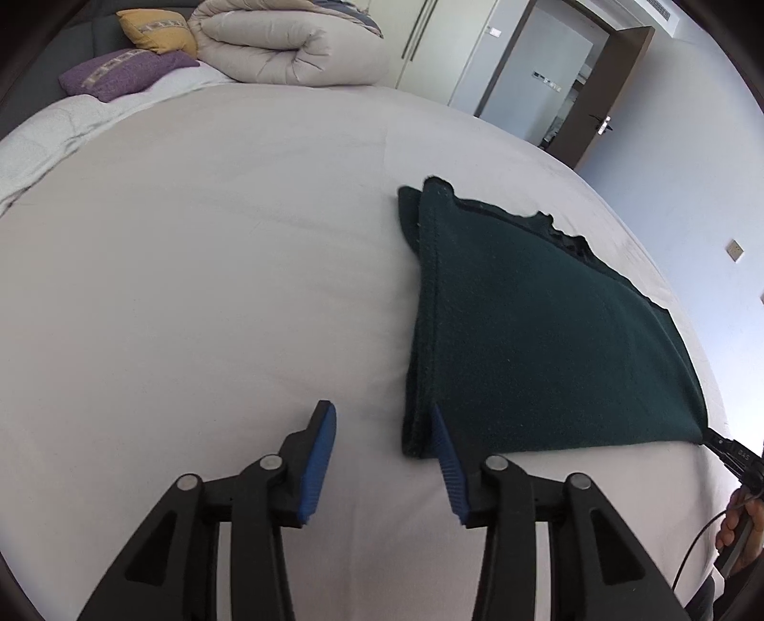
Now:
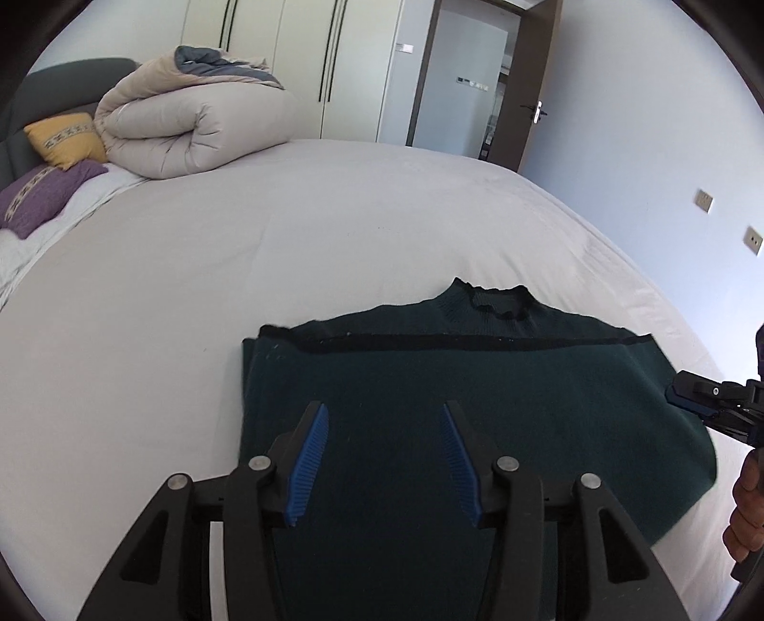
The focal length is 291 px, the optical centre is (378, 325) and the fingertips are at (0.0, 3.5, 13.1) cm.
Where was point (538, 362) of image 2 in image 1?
[595, 277]
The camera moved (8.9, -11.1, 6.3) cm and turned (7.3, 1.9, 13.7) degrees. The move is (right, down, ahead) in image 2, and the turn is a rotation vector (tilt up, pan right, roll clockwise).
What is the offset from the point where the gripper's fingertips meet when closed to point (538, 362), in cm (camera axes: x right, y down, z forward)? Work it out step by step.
In image 1: (595, 277)
Lens distortion: too large to triangulate
Depth ≈ 22.2 cm
Right of the camera ≈ 13.8 cm
Down from the camera ≈ 3.2 cm
Offset = (right, down, depth) - fingertips = (13.8, 3.2, 22.2) - (0.0, 3.5, 13.1) = (13.8, -0.3, 9.1) cm
Between the fingers? no
